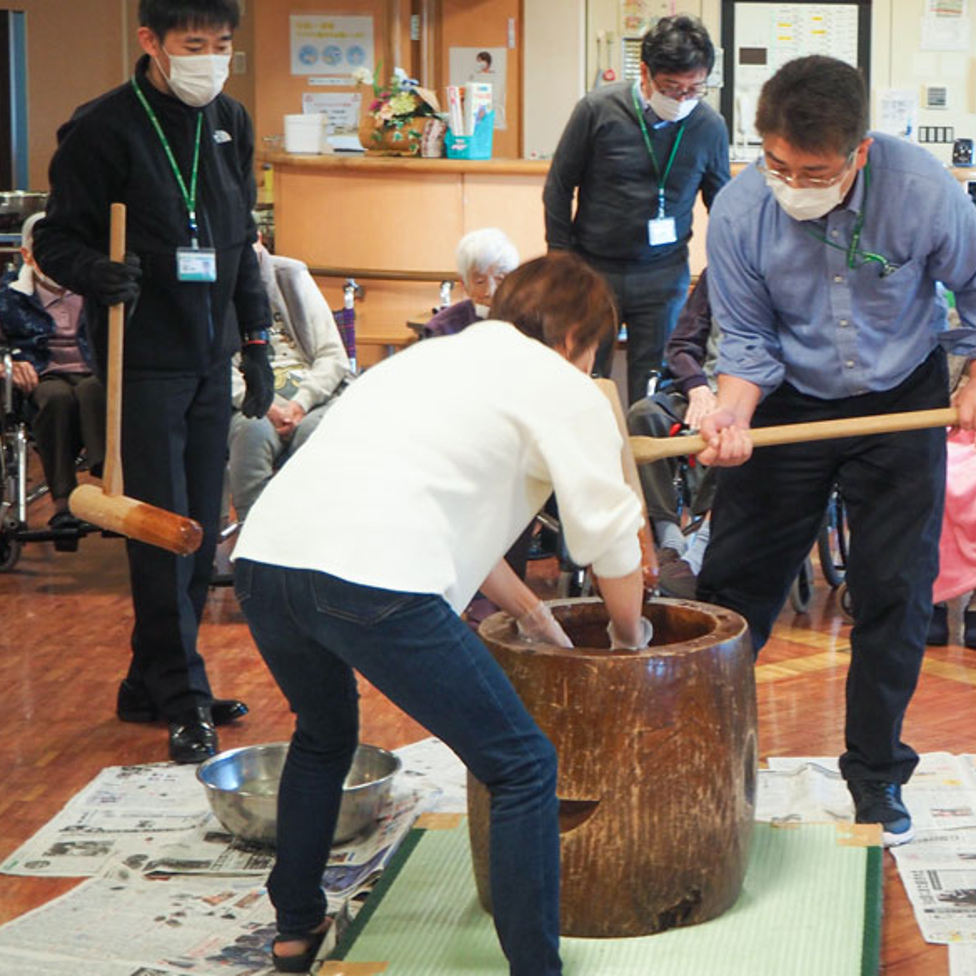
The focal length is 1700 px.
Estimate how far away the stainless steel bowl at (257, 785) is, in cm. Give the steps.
Edge pixels: (197, 779), (400, 769)
Real size ≈ 33.7 cm
Apparent size = √((400 - 197)² + (779 - 769)²) = 203 px
Depth = focal length · real size / apparent size = 1700 · 33.7 / 203 = 282.2 cm
